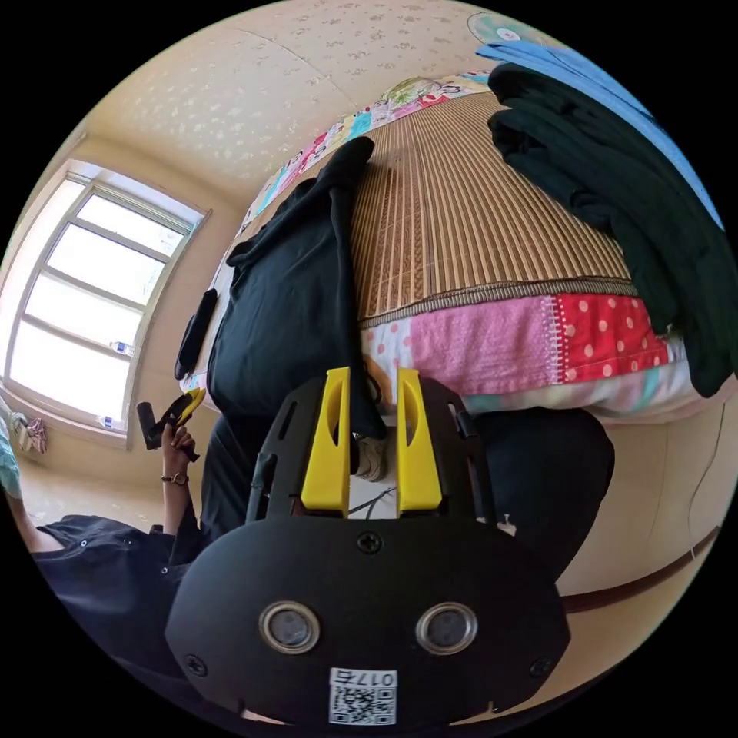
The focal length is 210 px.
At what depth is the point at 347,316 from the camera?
0.245 m

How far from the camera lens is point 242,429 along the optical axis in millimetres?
546

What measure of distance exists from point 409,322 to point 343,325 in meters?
0.080

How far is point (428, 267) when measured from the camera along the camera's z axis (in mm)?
203

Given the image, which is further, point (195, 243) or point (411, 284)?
point (195, 243)

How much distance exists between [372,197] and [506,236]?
27.8 centimetres

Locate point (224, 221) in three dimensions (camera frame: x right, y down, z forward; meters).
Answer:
(-1.394, -1.504, 1.457)

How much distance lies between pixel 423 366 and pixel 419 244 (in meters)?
0.147

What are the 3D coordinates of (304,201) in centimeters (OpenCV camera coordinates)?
(-13.4, -36.8, 34.8)

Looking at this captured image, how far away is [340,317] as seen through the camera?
249 mm

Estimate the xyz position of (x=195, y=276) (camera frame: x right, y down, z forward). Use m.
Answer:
(-1.484, -0.867, 1.359)

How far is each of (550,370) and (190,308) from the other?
2102 millimetres

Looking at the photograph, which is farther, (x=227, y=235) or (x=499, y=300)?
(x=227, y=235)

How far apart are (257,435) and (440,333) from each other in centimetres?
56.3

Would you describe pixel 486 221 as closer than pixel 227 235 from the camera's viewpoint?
Yes

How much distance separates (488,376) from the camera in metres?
0.170

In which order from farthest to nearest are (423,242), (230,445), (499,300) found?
1. (230,445)
2. (423,242)
3. (499,300)

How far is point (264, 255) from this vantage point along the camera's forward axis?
48.1 centimetres

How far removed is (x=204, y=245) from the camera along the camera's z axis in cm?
137.6

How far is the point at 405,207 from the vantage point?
253 mm

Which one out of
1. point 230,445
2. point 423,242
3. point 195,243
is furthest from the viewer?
point 195,243

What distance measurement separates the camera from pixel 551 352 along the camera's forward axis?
13.7cm

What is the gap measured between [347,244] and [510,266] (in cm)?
22.2
